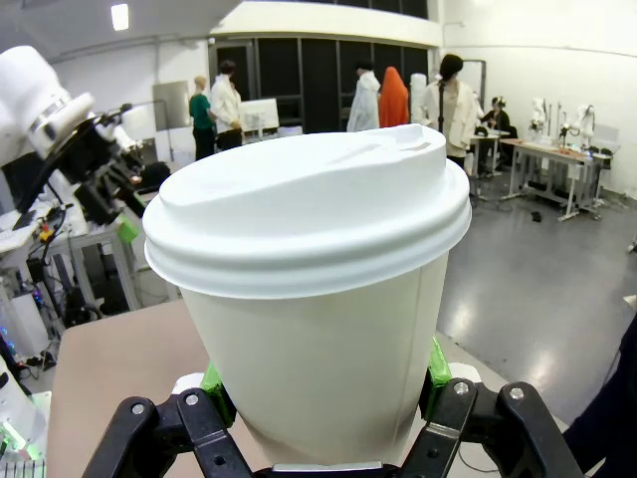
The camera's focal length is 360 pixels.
How much distance separates the camera from the spot at pixel [138, 393]? No need to be exact.
2 ft

what depth is the spot at pixel [408, 37] at
No need to be exact.
23 ft

is the cup located at [308, 329] closer than 0.6 ft to the camera
Yes or no?
Yes

